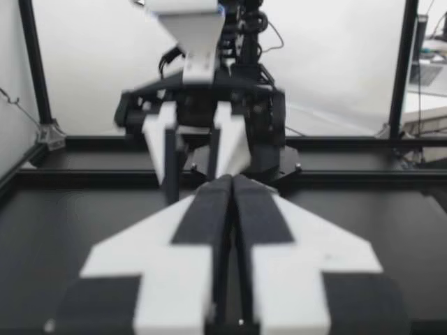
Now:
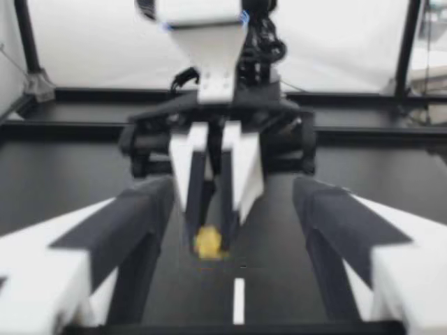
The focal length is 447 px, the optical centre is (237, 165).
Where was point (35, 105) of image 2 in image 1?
[46, 154]
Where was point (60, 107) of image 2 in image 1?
[70, 155]
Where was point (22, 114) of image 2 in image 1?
[35, 163]
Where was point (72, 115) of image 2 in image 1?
[82, 163]
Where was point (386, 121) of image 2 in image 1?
[382, 164]
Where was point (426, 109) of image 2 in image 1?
[420, 151]
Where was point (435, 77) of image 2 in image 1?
[428, 118]
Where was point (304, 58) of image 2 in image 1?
[302, 105]
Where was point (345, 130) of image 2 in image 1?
[342, 174]
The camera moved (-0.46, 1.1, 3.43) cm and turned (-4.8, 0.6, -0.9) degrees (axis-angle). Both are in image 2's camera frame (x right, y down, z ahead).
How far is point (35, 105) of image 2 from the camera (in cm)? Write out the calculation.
Same point in image 1: (46, 154)
Lens distortion: small
With the camera's turn undone = (46, 154) rotated by (4.8, -0.6, 0.9) degrees = (40, 113)
Parallax in y = 113 − 105 = 8 px, too small to triangulate
Depth by eye ≈ 85.6 cm
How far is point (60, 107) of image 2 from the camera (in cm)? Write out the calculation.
Same point in image 1: (70, 155)
Lens distortion: small
With the camera's turn undone = (70, 155) rotated by (4.8, -0.6, 0.9) degrees = (64, 115)
Parallax in y = 115 − 107 = 8 px, too small to triangulate
Depth by eye ≈ 85.0 cm
